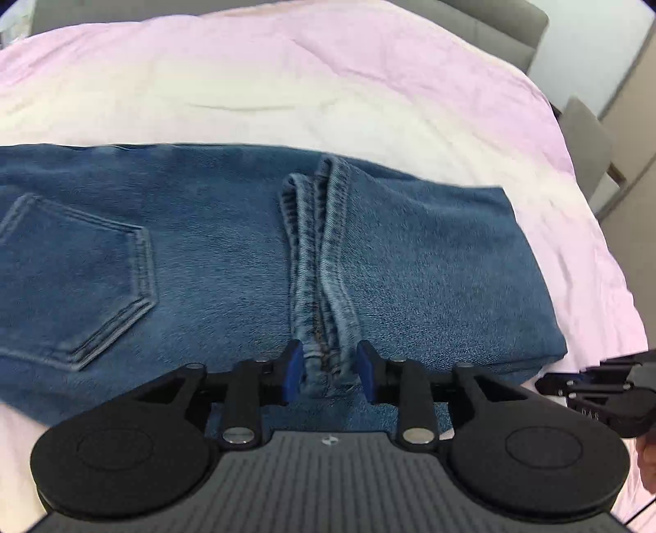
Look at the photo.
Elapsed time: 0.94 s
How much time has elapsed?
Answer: The elapsed time is 0.94 s.
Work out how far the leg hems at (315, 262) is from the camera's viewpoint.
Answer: ~18.2 cm
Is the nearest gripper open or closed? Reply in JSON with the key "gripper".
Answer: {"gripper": "open"}
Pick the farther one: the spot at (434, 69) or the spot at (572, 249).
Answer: the spot at (434, 69)
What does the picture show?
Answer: A black gripper is over a pair of folded blue jeans lying on a pastel pink and cream cloth.
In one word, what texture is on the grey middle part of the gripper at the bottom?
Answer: Ribbed
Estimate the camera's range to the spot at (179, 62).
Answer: ~28.6 cm
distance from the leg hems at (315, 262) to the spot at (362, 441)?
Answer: ~12.9 cm
